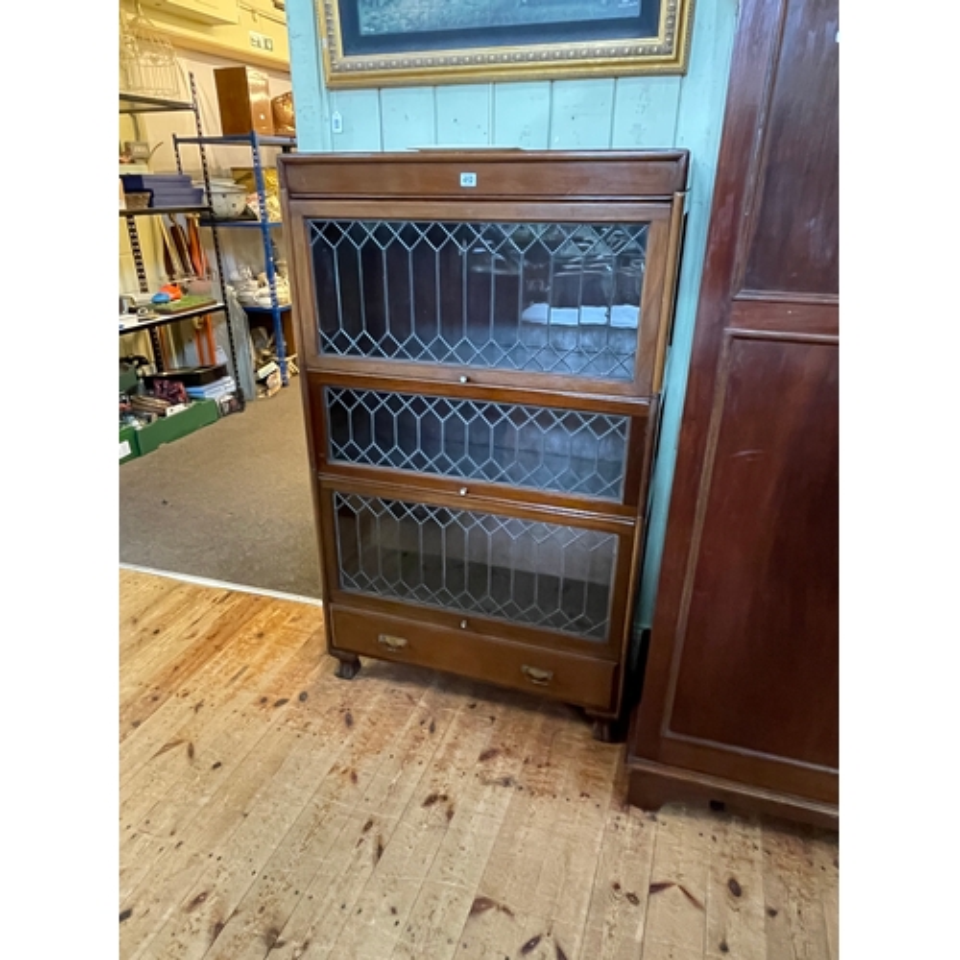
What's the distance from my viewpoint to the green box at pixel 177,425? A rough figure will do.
About 384 cm
